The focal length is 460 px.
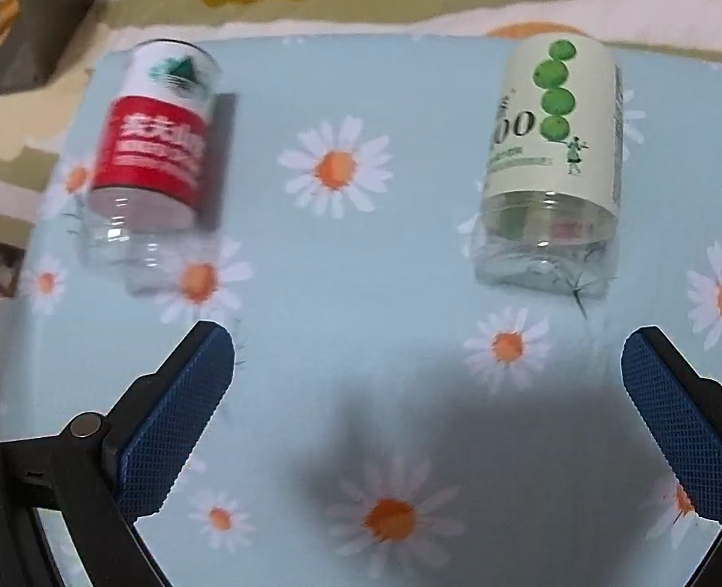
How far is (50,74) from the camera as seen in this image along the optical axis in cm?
55.4

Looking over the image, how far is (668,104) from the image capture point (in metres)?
0.212

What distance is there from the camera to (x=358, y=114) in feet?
0.797

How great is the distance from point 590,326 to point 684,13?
1.227ft

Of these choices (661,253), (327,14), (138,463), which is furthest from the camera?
(327,14)

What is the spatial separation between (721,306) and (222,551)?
0.955ft

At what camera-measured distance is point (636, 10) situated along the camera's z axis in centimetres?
33.1

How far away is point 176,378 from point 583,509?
0.192 meters

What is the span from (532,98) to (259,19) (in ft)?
1.466

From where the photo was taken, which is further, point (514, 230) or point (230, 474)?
point (230, 474)

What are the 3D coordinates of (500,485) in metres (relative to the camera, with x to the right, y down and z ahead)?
(0.061, 0.093, 0.199)

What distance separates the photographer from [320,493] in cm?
21.2

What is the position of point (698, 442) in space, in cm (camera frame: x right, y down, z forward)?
(6.2, 3.3, 6.9)

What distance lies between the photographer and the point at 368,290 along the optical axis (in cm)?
22.5

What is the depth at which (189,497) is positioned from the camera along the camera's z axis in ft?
0.727

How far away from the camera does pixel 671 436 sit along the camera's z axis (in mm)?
80

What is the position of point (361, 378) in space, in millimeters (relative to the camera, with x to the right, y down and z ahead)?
(-1, 41, 219)

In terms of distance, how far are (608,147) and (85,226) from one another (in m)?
0.298

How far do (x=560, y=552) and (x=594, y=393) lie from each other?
8.3cm

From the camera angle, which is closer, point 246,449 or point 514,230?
point 514,230

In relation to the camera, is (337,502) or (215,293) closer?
(337,502)

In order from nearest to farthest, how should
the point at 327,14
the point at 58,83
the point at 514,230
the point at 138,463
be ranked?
the point at 138,463 < the point at 514,230 < the point at 327,14 < the point at 58,83

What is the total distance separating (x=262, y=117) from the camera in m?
0.253
